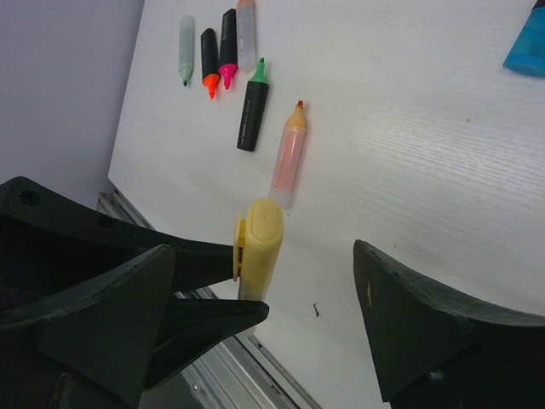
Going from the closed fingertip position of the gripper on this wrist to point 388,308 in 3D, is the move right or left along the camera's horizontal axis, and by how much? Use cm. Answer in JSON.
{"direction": "right", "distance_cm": 4.1}

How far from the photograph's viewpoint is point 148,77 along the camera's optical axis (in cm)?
58.2

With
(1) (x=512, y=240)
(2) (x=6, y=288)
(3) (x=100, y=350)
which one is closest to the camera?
(3) (x=100, y=350)

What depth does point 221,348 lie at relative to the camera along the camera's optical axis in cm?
39.1

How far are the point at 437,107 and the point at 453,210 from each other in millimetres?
72

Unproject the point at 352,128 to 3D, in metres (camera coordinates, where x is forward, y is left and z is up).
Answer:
(0.281, -0.066, 0.066)

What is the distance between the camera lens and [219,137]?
419mm

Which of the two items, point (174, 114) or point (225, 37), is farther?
point (174, 114)

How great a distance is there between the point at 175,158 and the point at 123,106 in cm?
25.5

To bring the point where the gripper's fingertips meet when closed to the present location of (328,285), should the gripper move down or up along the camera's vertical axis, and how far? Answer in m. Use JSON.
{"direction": "down", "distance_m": 0.048}

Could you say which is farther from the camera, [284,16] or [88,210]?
[284,16]

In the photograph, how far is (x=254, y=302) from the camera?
16.2 cm

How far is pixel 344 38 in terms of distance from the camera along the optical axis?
0.291 metres

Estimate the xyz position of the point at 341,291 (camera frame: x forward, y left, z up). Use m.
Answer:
(0.280, -0.056, -0.071)

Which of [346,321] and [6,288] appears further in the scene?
[346,321]

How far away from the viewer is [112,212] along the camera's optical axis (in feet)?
2.163

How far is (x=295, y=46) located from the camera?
333 millimetres

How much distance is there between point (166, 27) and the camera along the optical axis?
54.2 centimetres

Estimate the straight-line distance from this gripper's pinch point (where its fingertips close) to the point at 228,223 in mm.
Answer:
250

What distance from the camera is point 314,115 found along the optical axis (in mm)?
311

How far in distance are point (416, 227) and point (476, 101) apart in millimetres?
91

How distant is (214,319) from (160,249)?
4.4 centimetres

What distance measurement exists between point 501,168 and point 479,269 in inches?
2.50

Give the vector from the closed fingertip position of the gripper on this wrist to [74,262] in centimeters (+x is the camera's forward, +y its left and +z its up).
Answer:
(1.1, 9.1, -0.8)

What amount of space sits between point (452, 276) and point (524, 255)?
0.042 meters

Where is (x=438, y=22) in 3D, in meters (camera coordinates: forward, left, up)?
(0.234, -0.116, 0.130)

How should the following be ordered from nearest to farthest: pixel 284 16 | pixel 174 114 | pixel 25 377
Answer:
pixel 25 377, pixel 284 16, pixel 174 114
